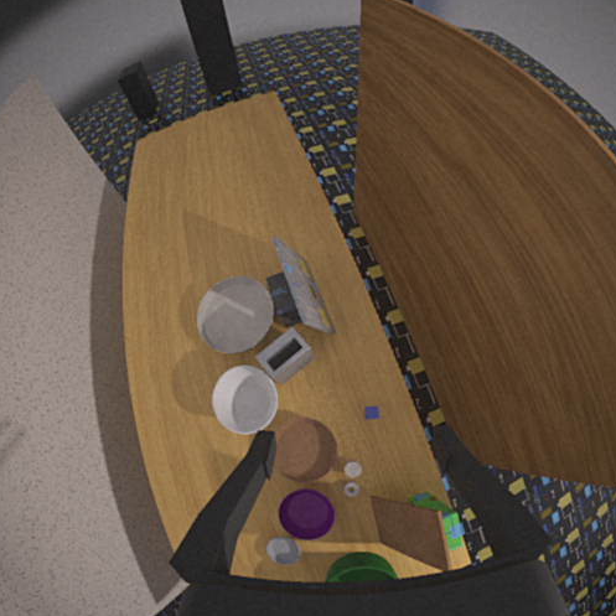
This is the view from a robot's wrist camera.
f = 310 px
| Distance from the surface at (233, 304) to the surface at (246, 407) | 194 millimeters |
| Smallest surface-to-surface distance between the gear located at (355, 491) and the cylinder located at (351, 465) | 12 millimeters |
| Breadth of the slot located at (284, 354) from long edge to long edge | 22 millimeters |
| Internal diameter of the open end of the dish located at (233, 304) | 147 millimeters |
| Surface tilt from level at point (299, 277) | 69 degrees |
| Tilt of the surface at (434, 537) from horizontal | 68 degrees |
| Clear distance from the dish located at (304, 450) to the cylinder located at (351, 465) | 16 millimeters |
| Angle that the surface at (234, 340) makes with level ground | 0 degrees |
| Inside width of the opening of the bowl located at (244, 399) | 105 millimeters |
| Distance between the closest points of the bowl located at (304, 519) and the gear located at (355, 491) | 27 millimeters |
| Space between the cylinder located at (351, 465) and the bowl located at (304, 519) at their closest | 49 millimeters |
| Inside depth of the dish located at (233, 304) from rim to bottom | 20 millimeters |
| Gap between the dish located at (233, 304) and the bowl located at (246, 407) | 38 millimeters |
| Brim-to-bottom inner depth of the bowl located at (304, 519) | 27 millimeters |
